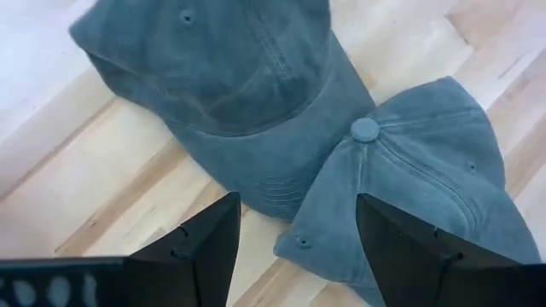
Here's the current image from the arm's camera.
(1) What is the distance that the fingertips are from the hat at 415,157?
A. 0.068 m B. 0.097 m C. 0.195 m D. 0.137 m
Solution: B
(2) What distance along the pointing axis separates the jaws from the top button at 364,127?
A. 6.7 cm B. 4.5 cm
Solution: A
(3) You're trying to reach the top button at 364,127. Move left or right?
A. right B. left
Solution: A
